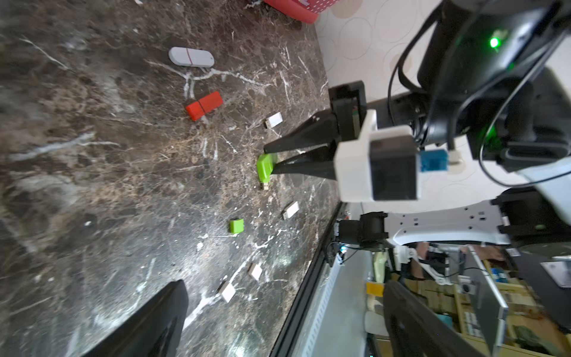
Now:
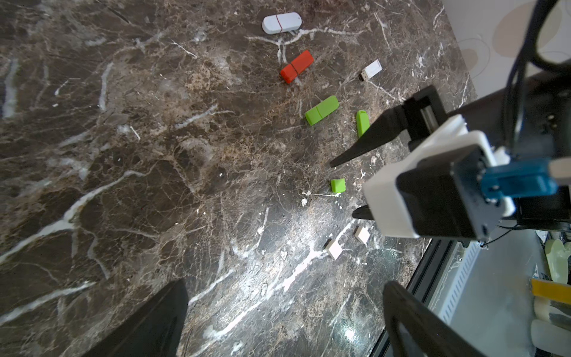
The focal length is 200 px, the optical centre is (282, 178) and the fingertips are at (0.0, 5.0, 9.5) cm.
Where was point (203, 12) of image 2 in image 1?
[86, 15]
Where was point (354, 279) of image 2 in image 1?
[244, 317]
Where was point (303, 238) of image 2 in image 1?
[195, 286]
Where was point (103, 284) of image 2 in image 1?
out of view
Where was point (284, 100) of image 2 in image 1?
[187, 137]
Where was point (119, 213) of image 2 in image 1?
out of view
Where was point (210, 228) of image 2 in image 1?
[59, 299]
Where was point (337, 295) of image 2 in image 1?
[227, 339]
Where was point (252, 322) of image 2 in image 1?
out of view
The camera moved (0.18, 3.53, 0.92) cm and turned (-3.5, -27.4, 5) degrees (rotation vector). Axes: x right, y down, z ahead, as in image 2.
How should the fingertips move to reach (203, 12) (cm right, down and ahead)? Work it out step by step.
In image 1: (86, 15)
Lens distortion: small
Corrected for the turn = (86, 15) rotated by (3.5, 27.4, -5) degrees = (207, 52)
Disparity in y = 52 - 12 = 40 px
Pixels from centre = 52 - 178 = -126 px
Depth = (focal length * move down - pixels from centre * move ahead) / disparity = (200 * 3.53 - (-126) * 0.92) / 40 = (706 - (-115.92)) / 40 = 821.92 / 40 = 20.5 cm
Right of the camera ~ -8.1 cm
Down from the camera ~ -16.0 cm
Offset = (right, down, depth) - fingertips = (-8.1, -16.0, 20.5) - (0.0, 5.0, 9.5) = (-8.1, -21.0, 11.0) cm
Would closing now pinch that exact spot? no
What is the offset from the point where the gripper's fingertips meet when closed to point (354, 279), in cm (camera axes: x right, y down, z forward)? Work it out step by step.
In image 1: (244, 317)
Lens distortion: small, but non-square pixels can throw off triangulation
Estimated depth ~ 27.5 cm
Right of the camera ~ 9.8 cm
Down from the camera ~ 13.0 cm
Offset = (right, down, depth) - fingertips = (9.8, 13.0, 27.5) - (0.0, 5.0, 9.5) = (9.8, 8.0, 18.0) cm
Would closing now pinch that exact spot? no
